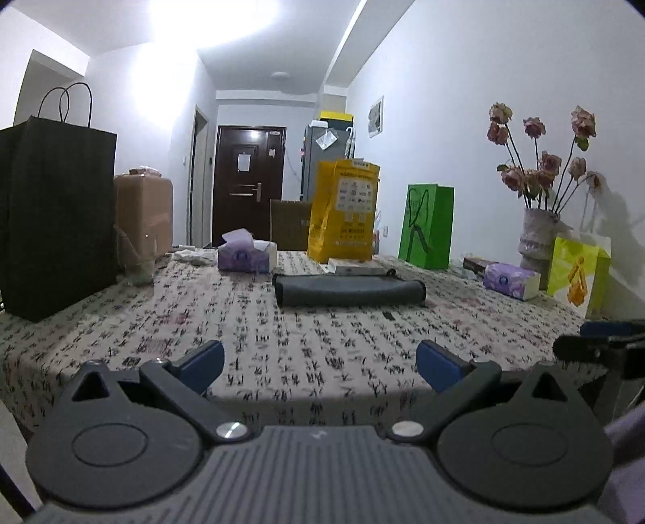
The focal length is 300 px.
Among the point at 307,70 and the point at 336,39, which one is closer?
the point at 336,39

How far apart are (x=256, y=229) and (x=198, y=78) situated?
261.4 centimetres

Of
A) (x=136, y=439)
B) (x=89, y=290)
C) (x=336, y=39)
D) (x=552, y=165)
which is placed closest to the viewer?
(x=136, y=439)

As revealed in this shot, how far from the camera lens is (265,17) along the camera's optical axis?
2.127 metres

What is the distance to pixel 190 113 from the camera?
308.3cm

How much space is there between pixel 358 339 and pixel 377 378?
99mm

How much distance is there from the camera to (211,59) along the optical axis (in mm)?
3000

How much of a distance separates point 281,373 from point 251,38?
3.547 metres

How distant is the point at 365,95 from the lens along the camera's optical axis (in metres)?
2.856

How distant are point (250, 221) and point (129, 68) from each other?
123.53 inches

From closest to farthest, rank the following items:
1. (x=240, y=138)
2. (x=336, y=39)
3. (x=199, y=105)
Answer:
(x=336, y=39)
(x=199, y=105)
(x=240, y=138)

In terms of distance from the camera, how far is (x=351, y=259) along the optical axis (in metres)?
0.895

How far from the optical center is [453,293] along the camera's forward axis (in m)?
0.660

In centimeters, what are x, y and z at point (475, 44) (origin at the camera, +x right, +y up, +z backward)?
(73.6, 107.1, -99.9)

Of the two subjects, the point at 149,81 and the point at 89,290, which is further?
the point at 149,81

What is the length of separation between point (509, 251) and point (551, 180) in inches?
17.29

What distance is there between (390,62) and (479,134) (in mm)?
1510

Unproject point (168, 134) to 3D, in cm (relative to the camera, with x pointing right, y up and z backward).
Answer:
(-154.1, 135.8, -254.8)

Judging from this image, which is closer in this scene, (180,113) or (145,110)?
(145,110)

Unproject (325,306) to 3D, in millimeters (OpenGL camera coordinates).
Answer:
(8, -66, -531)

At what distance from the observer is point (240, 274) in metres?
0.696

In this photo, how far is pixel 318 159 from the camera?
3310mm

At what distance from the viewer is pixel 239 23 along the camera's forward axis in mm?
2213
